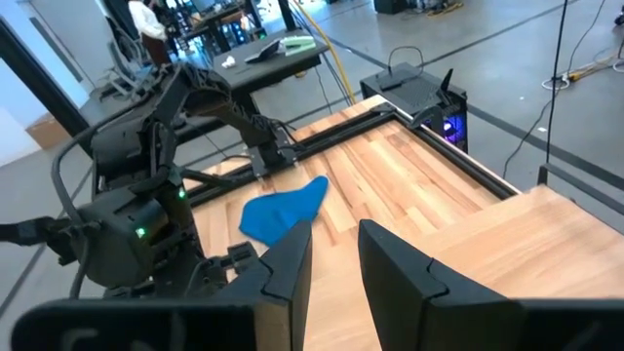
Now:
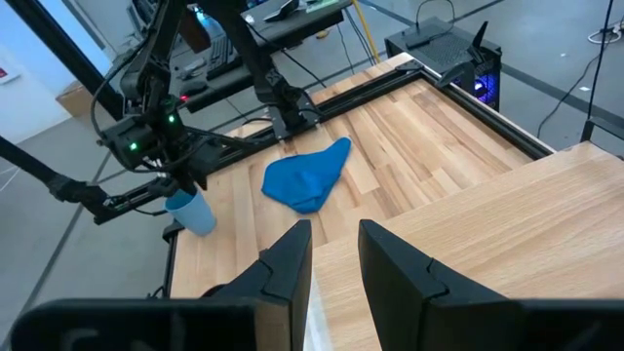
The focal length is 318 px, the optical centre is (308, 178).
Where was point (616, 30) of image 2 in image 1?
[565, 78]
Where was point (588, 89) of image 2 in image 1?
[545, 130]
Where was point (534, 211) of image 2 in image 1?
[501, 251]
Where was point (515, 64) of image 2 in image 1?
[479, 105]
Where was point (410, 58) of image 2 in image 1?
[384, 100]
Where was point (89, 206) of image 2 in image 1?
[54, 246]
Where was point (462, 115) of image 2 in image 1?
[433, 155]
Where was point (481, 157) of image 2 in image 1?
[451, 196]
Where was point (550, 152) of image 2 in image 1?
[514, 192]
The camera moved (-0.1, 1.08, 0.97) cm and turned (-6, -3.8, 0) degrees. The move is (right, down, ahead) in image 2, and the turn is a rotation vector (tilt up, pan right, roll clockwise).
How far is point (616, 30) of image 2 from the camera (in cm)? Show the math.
Match in image 1: (565, 78)
Lens distortion: small
Corrected for the turn = (565, 78) rotated by (6, 3.8, 0) degrees = (614, 33)
Shift in y = 33 - 30 = 3 px, too small to triangulate
Depth ≈ 198.9 cm
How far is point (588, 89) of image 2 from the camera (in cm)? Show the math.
Match in image 1: (545, 130)
Lens distortion: small
Corrected for the turn = (545, 130) rotated by (6, 3.8, 0) degrees = (586, 92)
Shift in y = 92 - 89 = 3 px, too small to triangulate
Depth ≈ 174.9 cm
